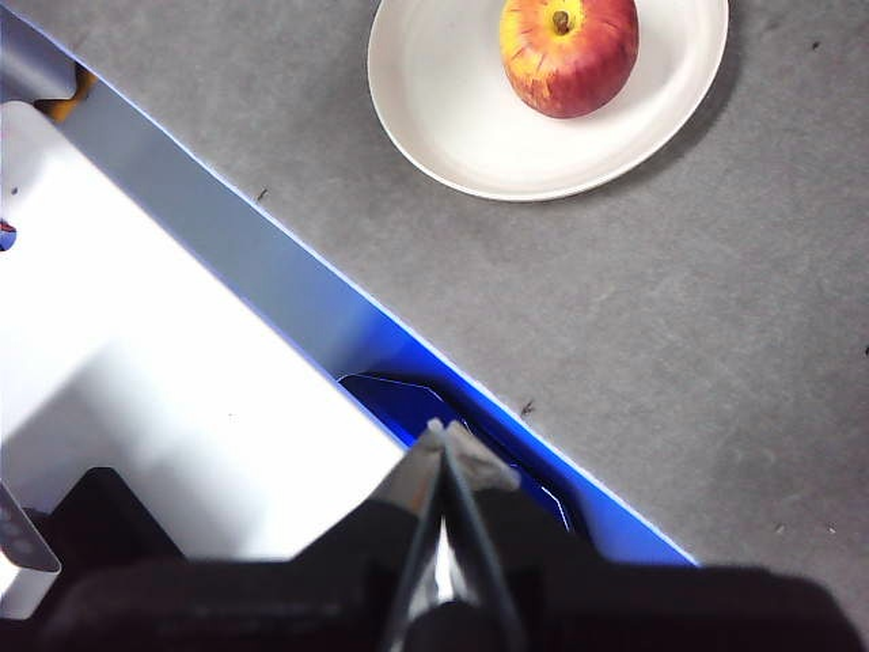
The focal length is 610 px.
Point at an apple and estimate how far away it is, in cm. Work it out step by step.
Pixel: (570, 52)
Edge pixels: (501, 59), (636, 59)
Apparent size = 636 - 501 = 135 px
Actual size ≈ 6.7 cm
Distance = focal length · actual size / apparent size = 610 · 6.7 / 135 = 30.3 cm
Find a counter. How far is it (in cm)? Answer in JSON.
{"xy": [652, 340], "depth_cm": 31.4}
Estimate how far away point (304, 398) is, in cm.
35.4
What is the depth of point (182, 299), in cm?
39.0
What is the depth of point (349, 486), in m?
0.338
